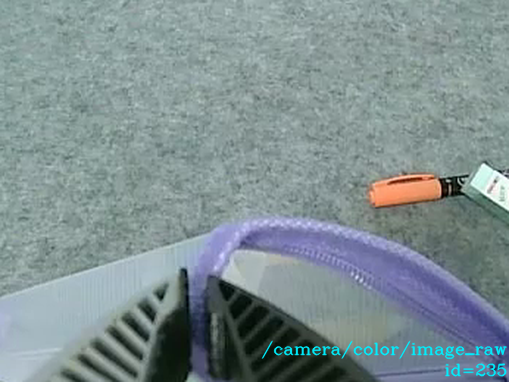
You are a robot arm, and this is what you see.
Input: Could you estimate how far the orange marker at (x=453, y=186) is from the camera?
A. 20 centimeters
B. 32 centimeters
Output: B
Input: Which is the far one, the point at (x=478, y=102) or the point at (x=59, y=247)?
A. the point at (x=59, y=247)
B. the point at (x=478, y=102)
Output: B
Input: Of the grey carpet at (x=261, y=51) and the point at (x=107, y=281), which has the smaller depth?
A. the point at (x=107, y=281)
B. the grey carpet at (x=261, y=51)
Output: A
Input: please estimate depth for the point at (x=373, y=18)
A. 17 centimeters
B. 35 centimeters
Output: B
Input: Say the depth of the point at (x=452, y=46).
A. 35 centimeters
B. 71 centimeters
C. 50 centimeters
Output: A
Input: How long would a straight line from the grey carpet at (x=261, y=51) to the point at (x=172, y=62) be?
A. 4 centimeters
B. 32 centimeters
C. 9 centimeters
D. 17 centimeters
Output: A
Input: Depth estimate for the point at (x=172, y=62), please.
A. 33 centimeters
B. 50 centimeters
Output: A
